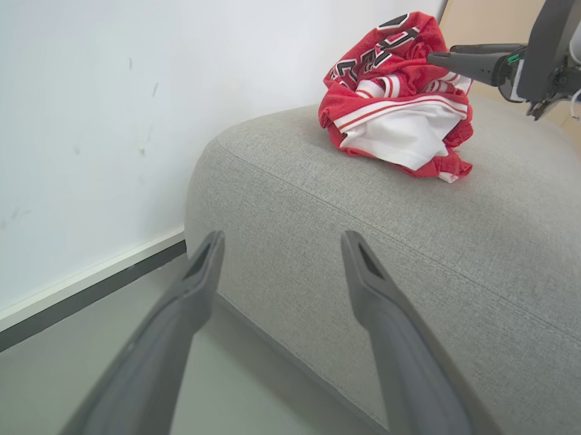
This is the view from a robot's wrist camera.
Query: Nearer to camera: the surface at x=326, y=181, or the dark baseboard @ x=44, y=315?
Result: The surface at x=326, y=181.
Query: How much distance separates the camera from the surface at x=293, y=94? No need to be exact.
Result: 702 millimeters.
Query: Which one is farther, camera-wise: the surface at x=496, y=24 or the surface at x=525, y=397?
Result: The surface at x=496, y=24.
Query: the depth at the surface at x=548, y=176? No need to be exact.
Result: 403 millimeters.
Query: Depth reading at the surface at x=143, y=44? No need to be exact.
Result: 386 millimeters.
